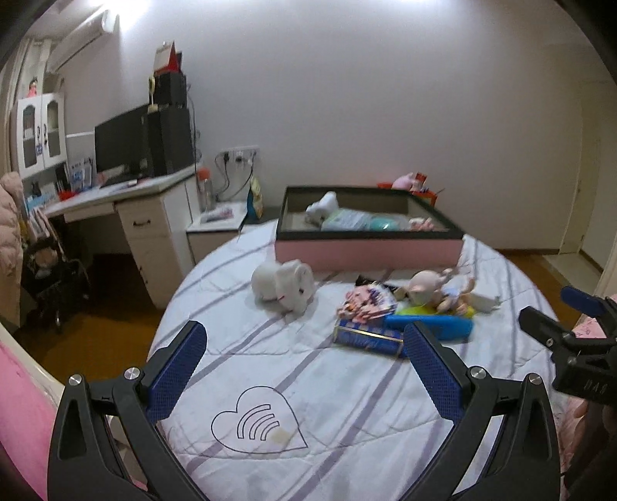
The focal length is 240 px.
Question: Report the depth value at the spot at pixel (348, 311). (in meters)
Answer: 0.237 meters, roughly.

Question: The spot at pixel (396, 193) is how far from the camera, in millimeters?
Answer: I'd say 497 millimeters.

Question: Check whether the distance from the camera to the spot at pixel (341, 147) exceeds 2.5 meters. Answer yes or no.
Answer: No.

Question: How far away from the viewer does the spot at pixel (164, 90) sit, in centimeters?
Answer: It's roughly 85.3 centimeters from the lens.

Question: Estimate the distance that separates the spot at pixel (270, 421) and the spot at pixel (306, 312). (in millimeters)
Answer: That's roughly 127 millimeters.

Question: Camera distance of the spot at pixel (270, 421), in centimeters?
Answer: The camera is 14.3 centimeters from the spot at pixel (270, 421).

